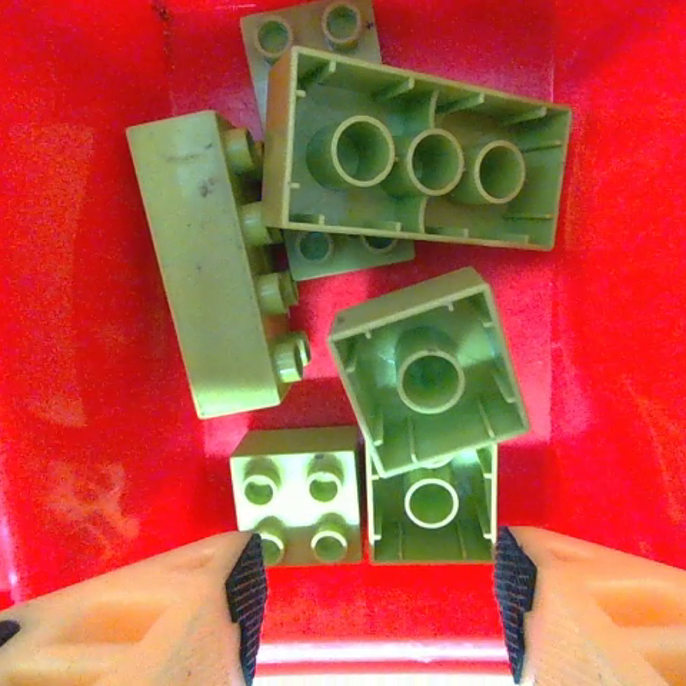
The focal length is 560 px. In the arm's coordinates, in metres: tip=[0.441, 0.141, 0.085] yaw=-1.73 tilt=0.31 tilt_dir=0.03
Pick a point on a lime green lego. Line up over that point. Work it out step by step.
Lime green lego: at (199, 165)
Going straight down, the gripper lands at: (387, 471)
Offset right in the picture ~ -0.037 m
Offset up in the picture ~ 0.069 m
Picture right, in the arm's axes = (cos(yaw), sin(yaw)) = (cos(-1.73), sin(-1.73)) = (-0.159, -0.987)
Picture up, in the arm's axes = (-sin(yaw), cos(yaw)) = (0.987, -0.159)
Move = offset right * picture right + offset up * picture up = -0.037 * (-0.159, -0.987) + 0.069 * (0.987, -0.159) = (0.074, 0.026) m
Goal = tip + move = (0.441, 0.141) + (0.074, 0.026) = (0.515, 0.167) m
Length of the move = sqrt(0.074**2 + 0.026**2) = 0.078 m
Lined up already (within 0.02 m)? 0.078 >= 0.02, so no
